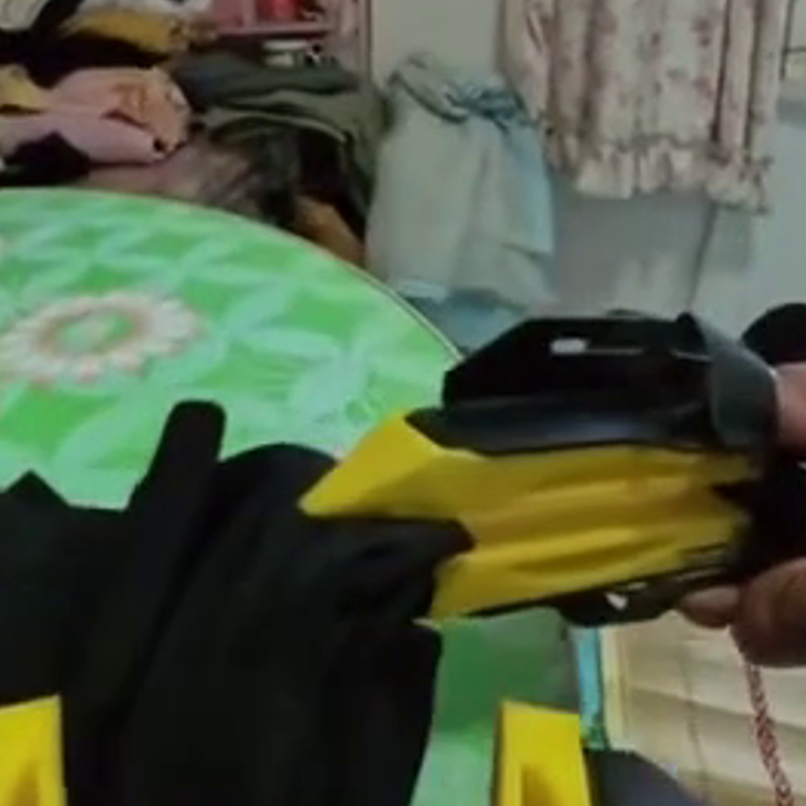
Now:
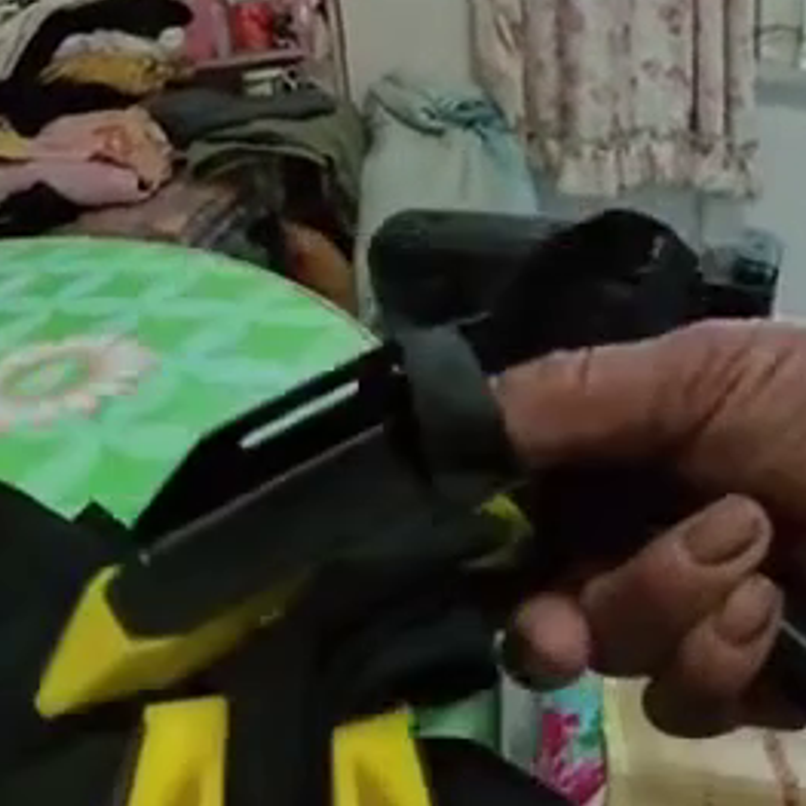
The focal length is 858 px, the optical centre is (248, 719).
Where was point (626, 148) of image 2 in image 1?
[645, 152]
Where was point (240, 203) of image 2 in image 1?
[254, 172]
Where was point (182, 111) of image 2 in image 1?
[202, 75]
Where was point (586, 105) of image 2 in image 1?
[610, 107]
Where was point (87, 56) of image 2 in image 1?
[111, 11]
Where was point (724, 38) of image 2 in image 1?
[753, 54]
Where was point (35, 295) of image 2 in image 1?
[69, 246]
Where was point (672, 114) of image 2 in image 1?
[693, 123]
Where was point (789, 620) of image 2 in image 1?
moved
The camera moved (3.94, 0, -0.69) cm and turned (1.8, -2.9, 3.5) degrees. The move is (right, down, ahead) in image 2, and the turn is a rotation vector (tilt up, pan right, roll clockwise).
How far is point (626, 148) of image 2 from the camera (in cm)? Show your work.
In image 1: (645, 152)
Lens distortion: too large to triangulate
Depth by eye ≈ 140.4 cm
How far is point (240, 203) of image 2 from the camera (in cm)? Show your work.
In image 1: (254, 172)
Lens distortion: too large to triangulate
Depth by eye ≈ 155.7 cm
